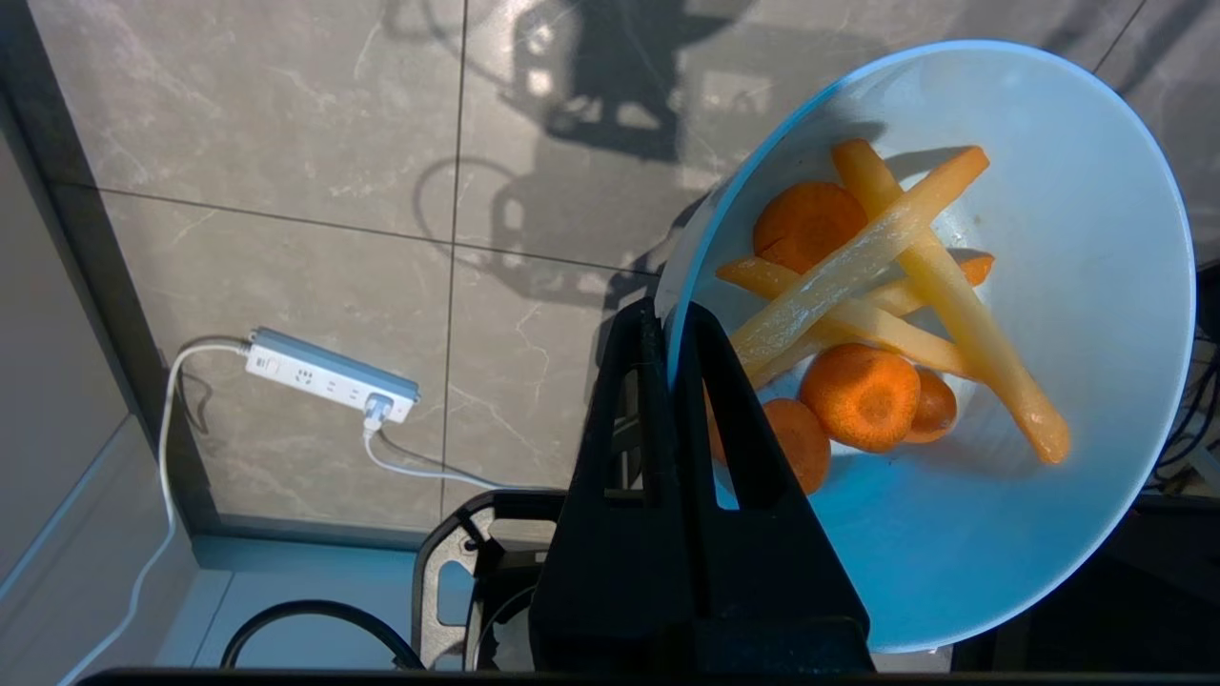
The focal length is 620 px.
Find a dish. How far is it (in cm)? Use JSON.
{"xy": [1078, 171], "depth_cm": 13.8}
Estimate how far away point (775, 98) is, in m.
0.609
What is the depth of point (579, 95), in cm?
59.9
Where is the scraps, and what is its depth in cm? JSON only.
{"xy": [863, 395], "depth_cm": 15.6}
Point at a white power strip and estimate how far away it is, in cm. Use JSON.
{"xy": [329, 376], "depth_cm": 79.4}
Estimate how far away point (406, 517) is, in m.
1.068
